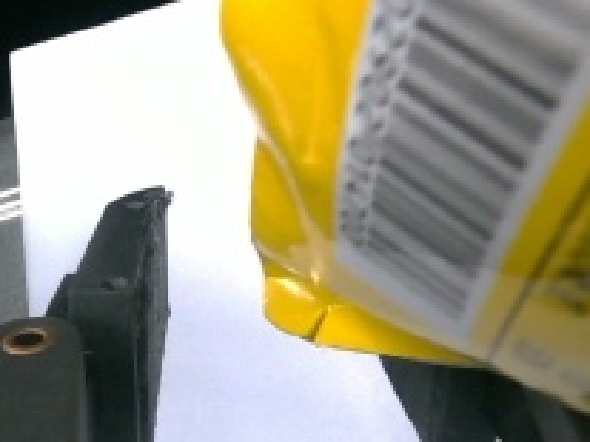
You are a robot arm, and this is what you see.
The camera depth at the point at (81,72) is 33.7 centimeters.
Of the point at (52,132) and the point at (237,252), nearest the camera position is the point at (237,252).
From the point at (52,132) to the point at (81,72) it is 5.0 centimeters.
Comparing the point at (18,84) and the point at (240,195), the more distant object is the point at (18,84).
A straight line from the point at (55,195) to the point at (92,58) would be 10.6 centimeters long.
